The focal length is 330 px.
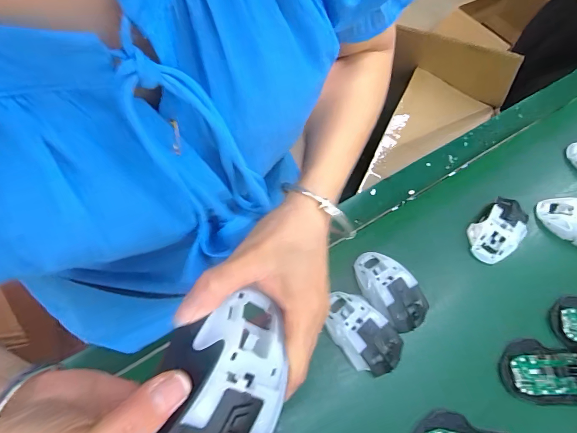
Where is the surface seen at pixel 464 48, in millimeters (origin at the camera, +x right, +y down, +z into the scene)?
(287, -273, 510)

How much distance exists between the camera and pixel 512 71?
493 millimetres

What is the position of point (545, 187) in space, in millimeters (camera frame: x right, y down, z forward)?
(430, -47, 509)

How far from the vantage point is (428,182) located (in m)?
0.52

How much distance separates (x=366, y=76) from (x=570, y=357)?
0.43 meters

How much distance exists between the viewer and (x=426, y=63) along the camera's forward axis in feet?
1.92

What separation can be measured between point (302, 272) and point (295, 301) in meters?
0.02

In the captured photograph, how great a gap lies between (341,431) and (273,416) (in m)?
0.32

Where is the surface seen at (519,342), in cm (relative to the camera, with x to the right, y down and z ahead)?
(30.5, 16.6, 40.6)

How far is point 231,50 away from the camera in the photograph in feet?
0.53

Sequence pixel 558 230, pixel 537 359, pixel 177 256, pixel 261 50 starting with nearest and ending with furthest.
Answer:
1. pixel 261 50
2. pixel 177 256
3. pixel 537 359
4. pixel 558 230

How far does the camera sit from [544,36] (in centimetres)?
80.1

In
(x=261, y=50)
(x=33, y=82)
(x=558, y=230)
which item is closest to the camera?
(x=33, y=82)

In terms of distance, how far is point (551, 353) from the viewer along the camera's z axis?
390 millimetres

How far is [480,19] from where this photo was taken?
147.3cm

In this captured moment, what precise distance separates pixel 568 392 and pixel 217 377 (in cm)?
44.8

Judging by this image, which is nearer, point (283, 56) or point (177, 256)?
point (283, 56)

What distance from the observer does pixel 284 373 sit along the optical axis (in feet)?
0.65

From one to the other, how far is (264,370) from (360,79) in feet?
0.80

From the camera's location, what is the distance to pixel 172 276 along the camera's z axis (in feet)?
1.02

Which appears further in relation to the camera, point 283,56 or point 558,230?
point 558,230

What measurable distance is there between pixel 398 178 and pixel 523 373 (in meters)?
0.32

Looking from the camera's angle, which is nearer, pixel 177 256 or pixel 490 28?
pixel 177 256
